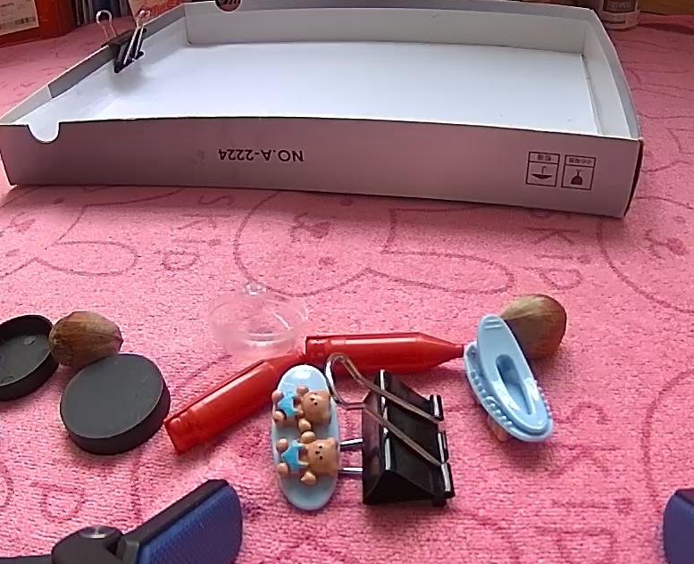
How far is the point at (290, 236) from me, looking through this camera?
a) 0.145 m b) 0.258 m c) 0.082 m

b

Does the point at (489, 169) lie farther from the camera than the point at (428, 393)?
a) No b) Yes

b

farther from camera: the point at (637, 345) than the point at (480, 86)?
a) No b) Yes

a

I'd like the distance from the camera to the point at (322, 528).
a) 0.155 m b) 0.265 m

a

